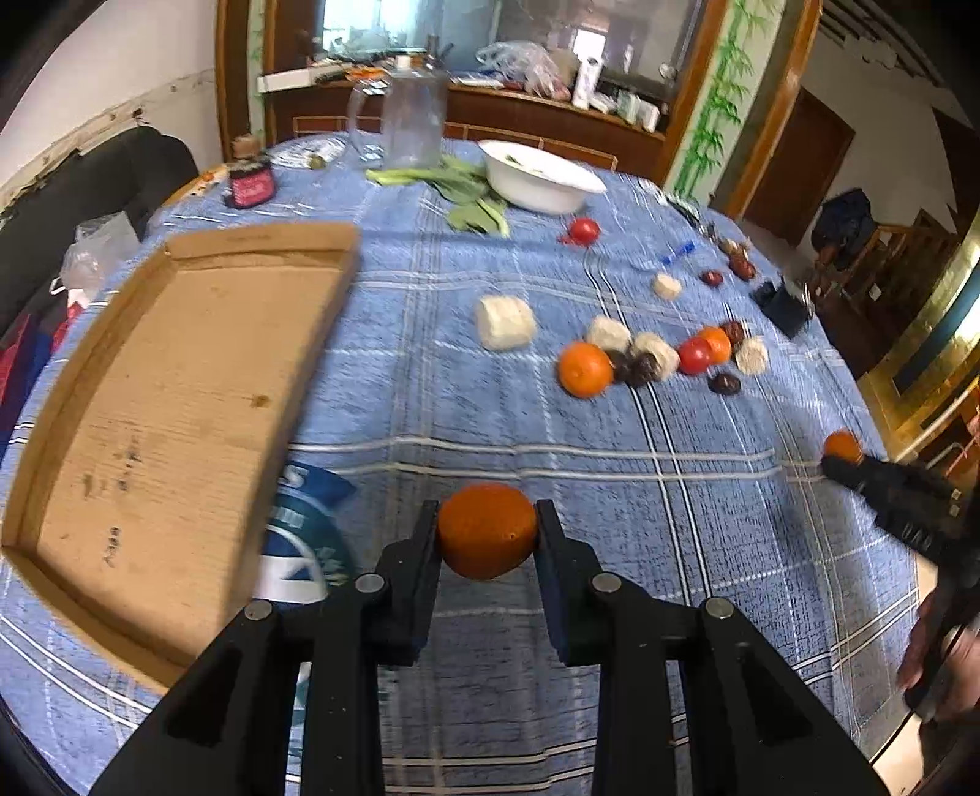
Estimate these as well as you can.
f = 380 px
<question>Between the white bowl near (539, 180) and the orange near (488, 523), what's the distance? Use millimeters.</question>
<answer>Approx. 356 millimeters.</answer>
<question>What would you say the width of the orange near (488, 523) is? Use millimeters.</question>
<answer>Approx. 28 millimeters.</answer>
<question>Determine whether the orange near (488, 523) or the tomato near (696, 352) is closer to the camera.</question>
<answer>The orange.</answer>
